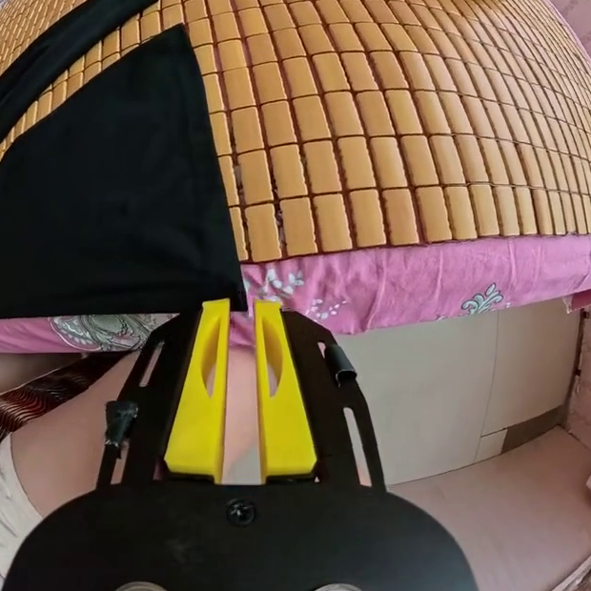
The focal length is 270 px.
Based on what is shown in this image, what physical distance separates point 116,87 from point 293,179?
0.167 m

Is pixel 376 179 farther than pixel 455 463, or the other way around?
pixel 455 463

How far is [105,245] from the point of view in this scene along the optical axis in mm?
160

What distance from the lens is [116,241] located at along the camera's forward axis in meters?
0.159

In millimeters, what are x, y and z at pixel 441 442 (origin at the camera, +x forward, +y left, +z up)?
(725, -485, -453)

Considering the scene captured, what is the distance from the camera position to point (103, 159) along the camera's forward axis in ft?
0.493

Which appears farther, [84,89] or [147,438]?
[84,89]

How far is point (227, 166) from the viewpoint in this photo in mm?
157

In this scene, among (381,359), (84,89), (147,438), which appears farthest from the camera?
(381,359)

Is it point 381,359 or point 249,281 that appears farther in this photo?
point 381,359

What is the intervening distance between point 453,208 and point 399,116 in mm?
69

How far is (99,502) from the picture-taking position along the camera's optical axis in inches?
1.38

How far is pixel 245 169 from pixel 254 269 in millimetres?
64

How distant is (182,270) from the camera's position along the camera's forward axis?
16.2 centimetres

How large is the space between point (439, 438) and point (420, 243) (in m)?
0.827

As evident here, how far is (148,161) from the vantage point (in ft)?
0.499

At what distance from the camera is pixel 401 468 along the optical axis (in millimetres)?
739

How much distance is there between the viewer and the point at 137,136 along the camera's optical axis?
149 millimetres

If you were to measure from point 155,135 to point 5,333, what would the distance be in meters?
0.278

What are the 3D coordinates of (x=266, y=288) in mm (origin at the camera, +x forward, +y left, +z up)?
(169, 18, 5)

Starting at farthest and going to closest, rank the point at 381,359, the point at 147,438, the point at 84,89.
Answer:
the point at 381,359 > the point at 84,89 > the point at 147,438

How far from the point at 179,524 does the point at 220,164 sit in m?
0.178

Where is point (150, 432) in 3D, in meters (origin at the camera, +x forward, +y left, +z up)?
(0.057, 0.036, -0.036)
